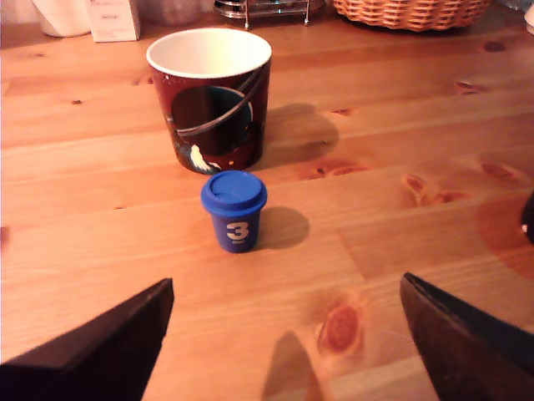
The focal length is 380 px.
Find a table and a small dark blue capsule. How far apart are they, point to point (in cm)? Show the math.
Table: at (400, 125), depth ≈ 33.8 cm
Small dark blue capsule: at (234, 210), depth ≈ 19.7 cm
Offset in the image plane ≈ 15.4 cm
Depth offset = 33.8 - 19.7 = 14.1 cm
Total distance = √(offset in the image plane² + depth offset²) = √(15.4² + 14.1²) = 20.9 cm
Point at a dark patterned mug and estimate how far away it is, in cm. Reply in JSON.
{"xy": [210, 96], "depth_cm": 23.3}
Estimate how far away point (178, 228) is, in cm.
24.1
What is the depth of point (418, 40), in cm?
49.2
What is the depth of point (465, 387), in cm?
9.4
